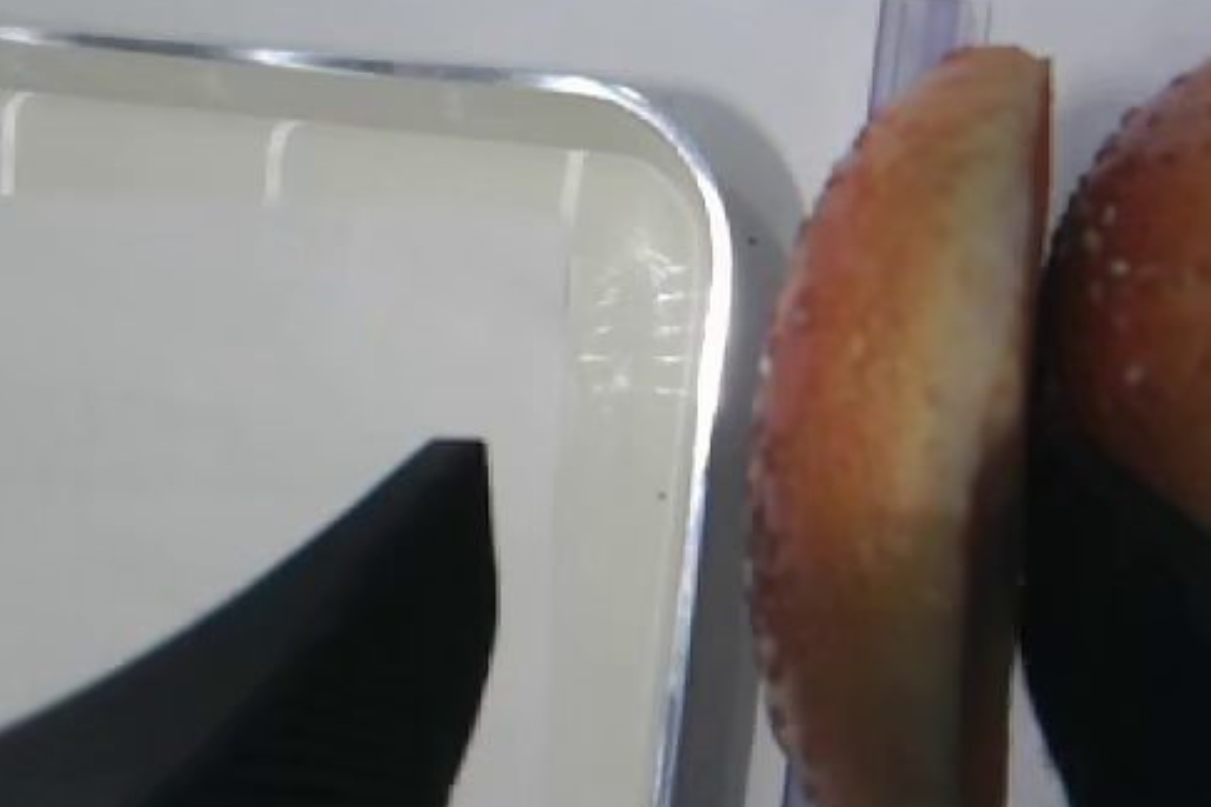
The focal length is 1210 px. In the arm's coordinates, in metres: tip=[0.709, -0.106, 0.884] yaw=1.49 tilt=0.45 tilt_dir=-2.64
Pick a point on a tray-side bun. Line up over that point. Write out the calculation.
Tray-side bun: pixel (915, 484)
Where the gripper would land: (755, 517)
Error right in the picture ≈ 0.018 m
Error up in the picture ≈ 0.008 m
Picture right, in the arm's axes = (cos(yaw), sin(yaw)) = (cos(1.49), sin(1.49)) = (0.081, 0.997)
Picture up, in the arm's axes = (-sin(yaw), cos(yaw)) = (-0.997, 0.081)
Move = error right * picture right + error up * picture up = 0.018 * (0.081, 0.997) + 0.008 * (-0.997, 0.081) = (-0.007, 0.019) m
New position = tip + move = (0.709, -0.106) + (-0.007, 0.019) = (0.702, -0.087) m
Distance to move = sqrt((-0.007)^2 + 0.019^2) = 0.02025 m
Lined up already (within 0.02 m)? 0.02025 >= 0.02, so no
